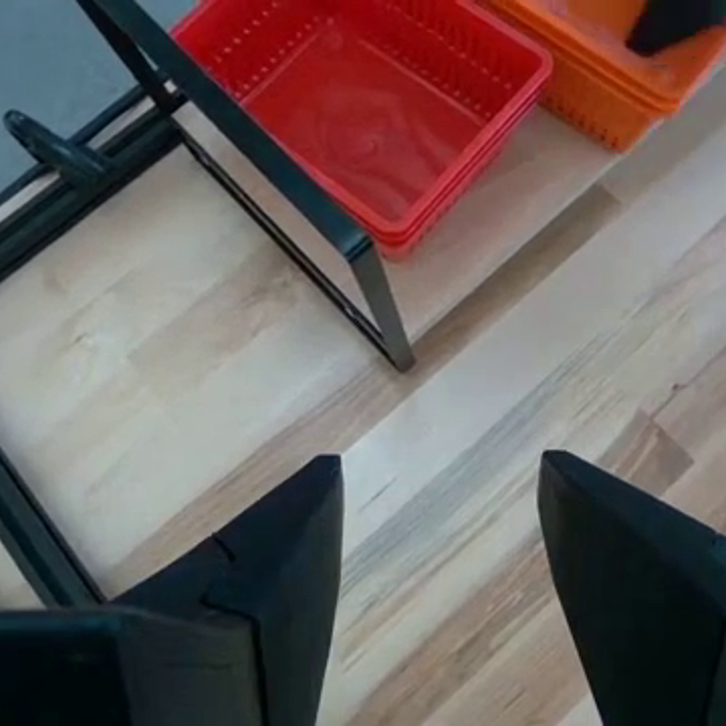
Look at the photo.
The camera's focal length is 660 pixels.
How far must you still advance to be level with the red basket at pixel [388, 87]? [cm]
about 30.9 cm

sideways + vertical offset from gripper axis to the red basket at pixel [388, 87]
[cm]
left: 0.6 cm / up: 8.0 cm

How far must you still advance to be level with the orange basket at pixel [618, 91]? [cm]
about 23.0 cm

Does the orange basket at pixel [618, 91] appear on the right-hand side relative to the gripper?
yep

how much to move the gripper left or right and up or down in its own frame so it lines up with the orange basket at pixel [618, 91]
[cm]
right: 10.0 cm / up: 7.4 cm

